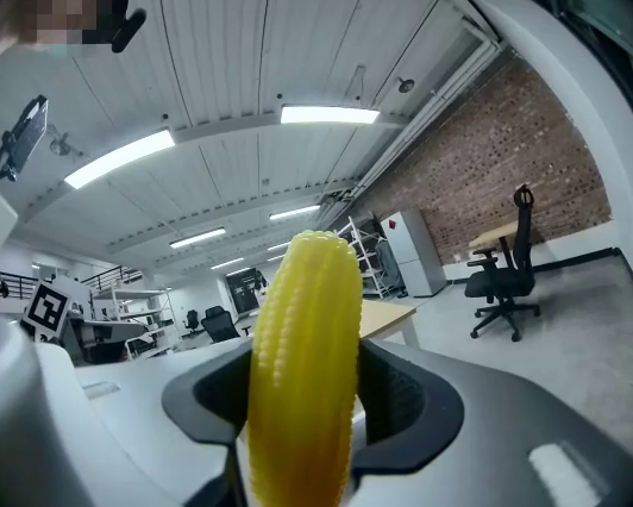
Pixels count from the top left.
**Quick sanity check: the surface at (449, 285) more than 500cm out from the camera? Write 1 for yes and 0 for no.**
0

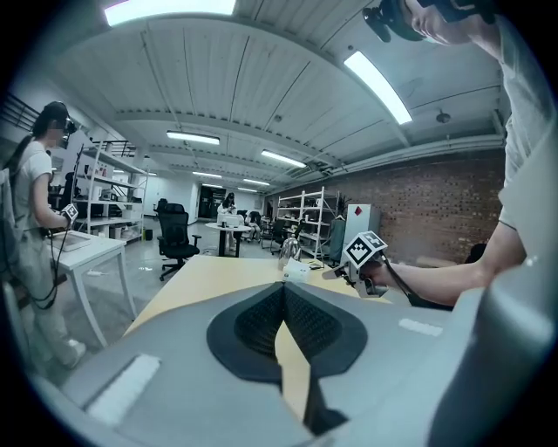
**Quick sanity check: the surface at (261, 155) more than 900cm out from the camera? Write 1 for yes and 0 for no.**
0

